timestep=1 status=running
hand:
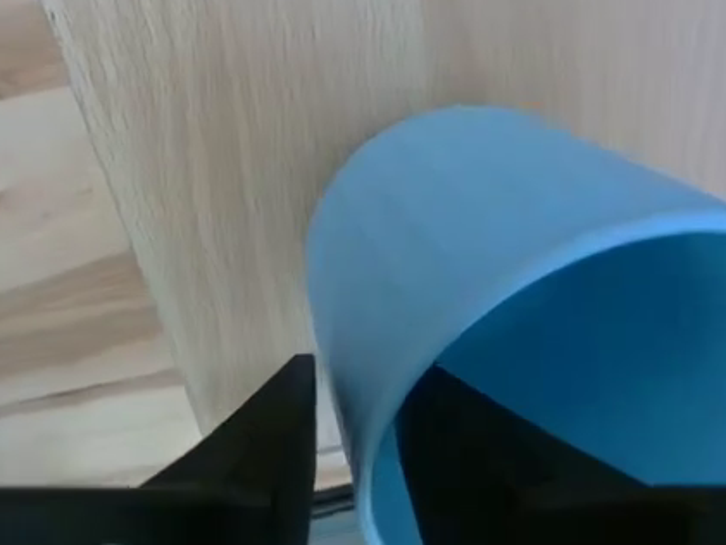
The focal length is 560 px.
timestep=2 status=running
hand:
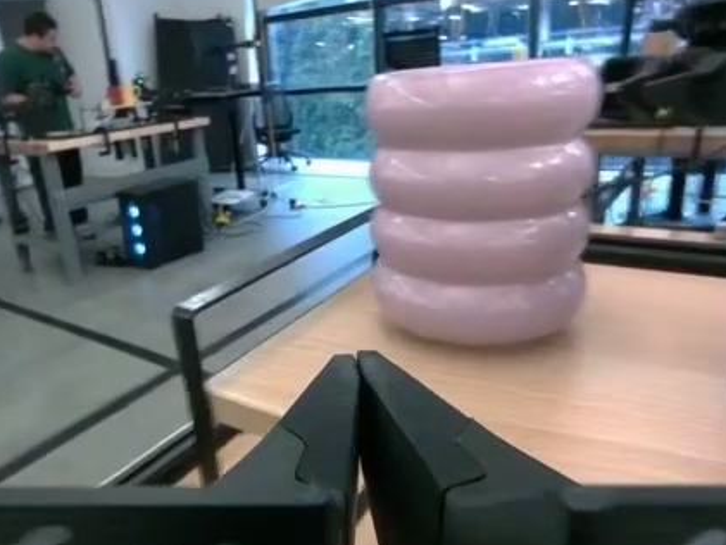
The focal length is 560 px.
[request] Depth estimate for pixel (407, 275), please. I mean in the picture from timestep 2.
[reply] About 22 cm.
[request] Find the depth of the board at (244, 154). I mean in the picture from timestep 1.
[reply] About 15 cm.
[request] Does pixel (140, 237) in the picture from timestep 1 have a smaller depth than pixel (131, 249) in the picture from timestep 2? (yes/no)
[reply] Yes.
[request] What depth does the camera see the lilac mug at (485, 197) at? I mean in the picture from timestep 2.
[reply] About 20 cm.
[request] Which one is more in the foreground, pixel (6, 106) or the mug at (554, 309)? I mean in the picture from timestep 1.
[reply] The mug at (554, 309).
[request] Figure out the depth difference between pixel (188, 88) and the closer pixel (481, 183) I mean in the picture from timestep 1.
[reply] About 3 cm.
